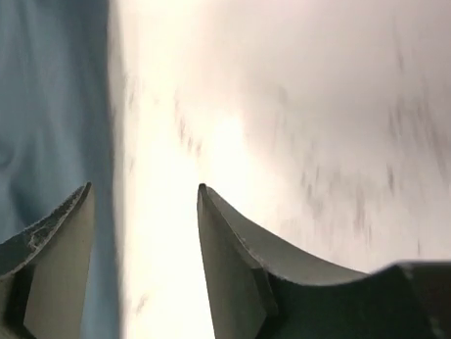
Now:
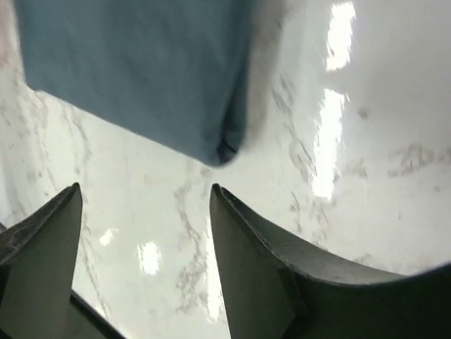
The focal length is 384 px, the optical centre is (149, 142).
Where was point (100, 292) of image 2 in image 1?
out of view
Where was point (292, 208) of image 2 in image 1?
out of view
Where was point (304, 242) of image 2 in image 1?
on the gripper
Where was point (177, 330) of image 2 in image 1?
out of view
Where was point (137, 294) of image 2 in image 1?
out of view
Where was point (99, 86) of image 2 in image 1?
hidden
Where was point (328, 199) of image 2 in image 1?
out of view
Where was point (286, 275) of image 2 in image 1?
on the gripper
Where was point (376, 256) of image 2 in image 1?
out of view
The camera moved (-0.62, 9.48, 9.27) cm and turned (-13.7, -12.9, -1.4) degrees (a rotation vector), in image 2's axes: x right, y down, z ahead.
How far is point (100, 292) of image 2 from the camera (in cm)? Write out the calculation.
Match in image 1: out of view, so can't triangulate
Depth by eye ≈ 44.2 cm
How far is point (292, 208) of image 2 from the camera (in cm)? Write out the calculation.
Match in image 1: out of view, so can't triangulate
Depth by eye ≈ 21.0 cm
